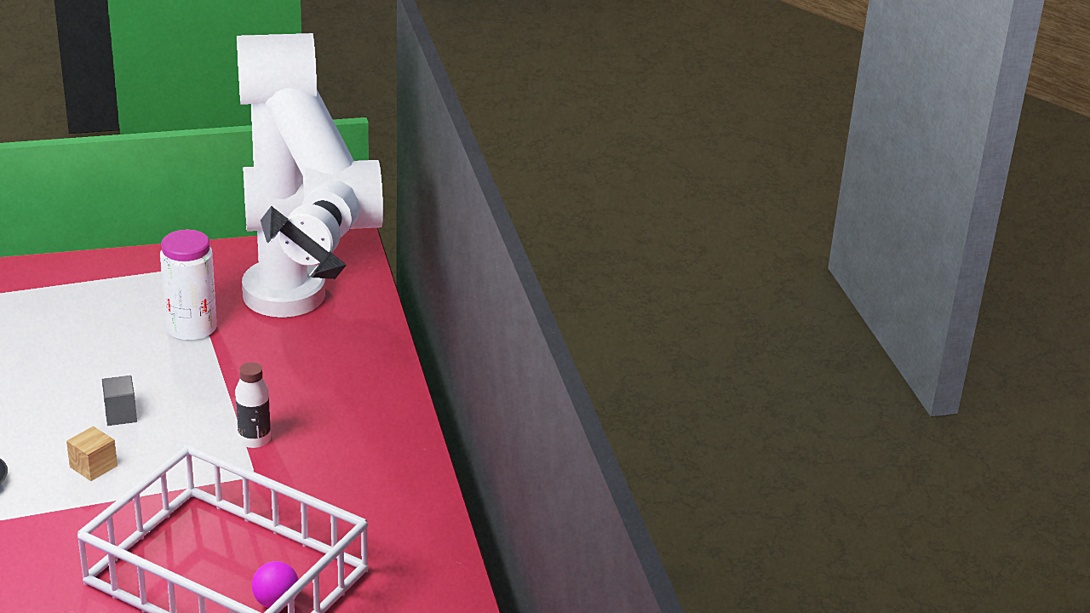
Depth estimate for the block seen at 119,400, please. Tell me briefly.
Roughly 2.46 m from the viewpoint.
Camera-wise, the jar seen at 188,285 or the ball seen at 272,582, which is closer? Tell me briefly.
The ball, by the look of it.
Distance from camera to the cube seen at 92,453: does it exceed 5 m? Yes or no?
No
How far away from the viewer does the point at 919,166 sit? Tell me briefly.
The depth is 3.93 m.
